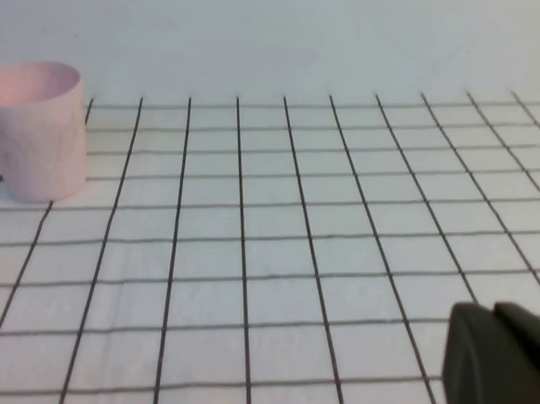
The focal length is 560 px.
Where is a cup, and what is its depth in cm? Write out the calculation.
Location: (32, 129)
Endpoints: (23, 62), (37, 201)
Size in pixels = √((37 − 23)² + (201 − 62)²) = 140 px
Actual size ≈ 11.1 cm
Depth = focal length × actual size / size in pixels = 560 × 11.1 / 140 = 44.4 cm
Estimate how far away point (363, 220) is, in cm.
44.5
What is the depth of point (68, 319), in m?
0.356
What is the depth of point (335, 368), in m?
0.334
